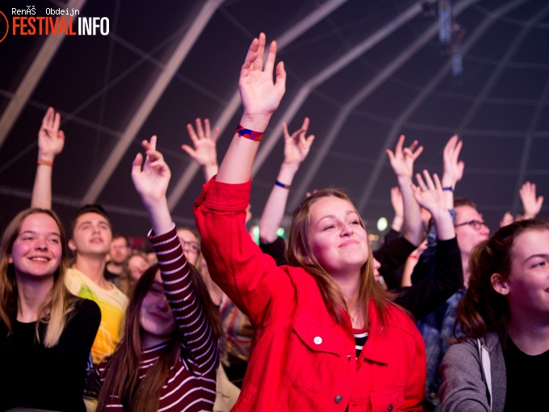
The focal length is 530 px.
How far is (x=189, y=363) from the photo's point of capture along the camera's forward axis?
226 centimetres

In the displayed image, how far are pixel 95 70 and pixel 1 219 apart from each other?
2382 mm

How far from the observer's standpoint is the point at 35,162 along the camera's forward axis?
7.06 meters

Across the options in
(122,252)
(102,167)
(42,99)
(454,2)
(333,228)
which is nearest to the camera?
(333,228)

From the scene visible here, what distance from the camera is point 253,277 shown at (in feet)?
5.59

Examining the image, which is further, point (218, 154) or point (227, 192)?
point (218, 154)

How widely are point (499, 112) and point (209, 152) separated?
9.20 m

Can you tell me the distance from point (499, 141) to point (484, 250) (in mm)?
9532

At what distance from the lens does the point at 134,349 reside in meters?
2.29

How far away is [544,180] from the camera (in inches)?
433

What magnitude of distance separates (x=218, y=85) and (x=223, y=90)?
0.51ft

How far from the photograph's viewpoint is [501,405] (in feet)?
6.29

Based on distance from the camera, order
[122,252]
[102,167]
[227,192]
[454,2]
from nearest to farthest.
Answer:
1. [227,192]
2. [122,252]
3. [102,167]
4. [454,2]

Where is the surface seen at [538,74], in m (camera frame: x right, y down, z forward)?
(5.18, -2.57, 10.32)

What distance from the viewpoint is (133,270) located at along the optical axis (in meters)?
4.16

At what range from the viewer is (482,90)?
10515 mm

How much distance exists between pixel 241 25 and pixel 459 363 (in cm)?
647

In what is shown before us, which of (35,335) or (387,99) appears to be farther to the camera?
(387,99)

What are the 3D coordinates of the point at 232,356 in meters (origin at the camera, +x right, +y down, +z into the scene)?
(-0.25, 0.91, 3.18)

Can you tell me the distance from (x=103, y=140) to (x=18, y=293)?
5.45 metres

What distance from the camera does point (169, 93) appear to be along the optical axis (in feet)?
25.5

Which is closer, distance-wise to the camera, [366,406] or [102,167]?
[366,406]

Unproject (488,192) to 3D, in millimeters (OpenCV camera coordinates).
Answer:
(4559, -285, 11236)
